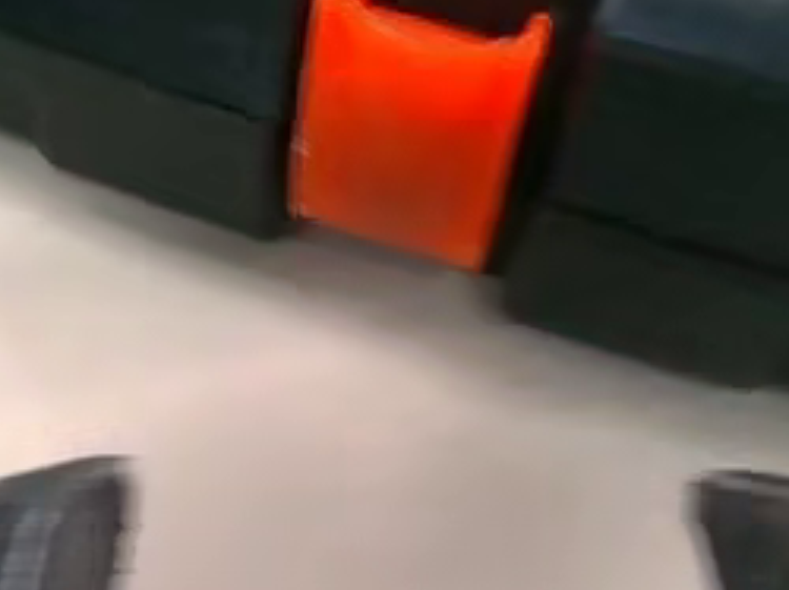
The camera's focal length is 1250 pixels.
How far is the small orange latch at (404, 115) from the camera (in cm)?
16.5
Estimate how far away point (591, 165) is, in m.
0.154
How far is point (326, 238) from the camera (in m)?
0.197
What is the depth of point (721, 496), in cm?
11.7
